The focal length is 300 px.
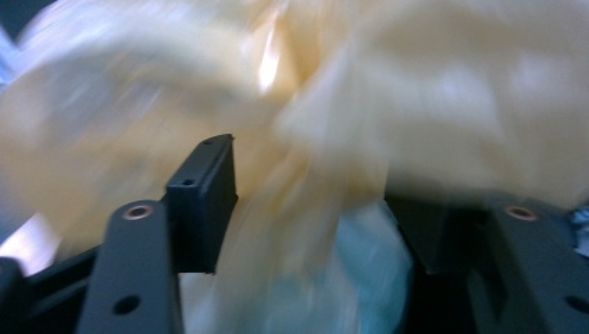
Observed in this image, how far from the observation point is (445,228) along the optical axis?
0.258 feet

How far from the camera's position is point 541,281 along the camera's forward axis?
0.174ft

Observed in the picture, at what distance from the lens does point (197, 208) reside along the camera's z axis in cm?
7.8

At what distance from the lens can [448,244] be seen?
0.261 feet

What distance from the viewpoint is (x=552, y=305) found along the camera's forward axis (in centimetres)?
4.9

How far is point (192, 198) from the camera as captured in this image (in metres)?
0.08
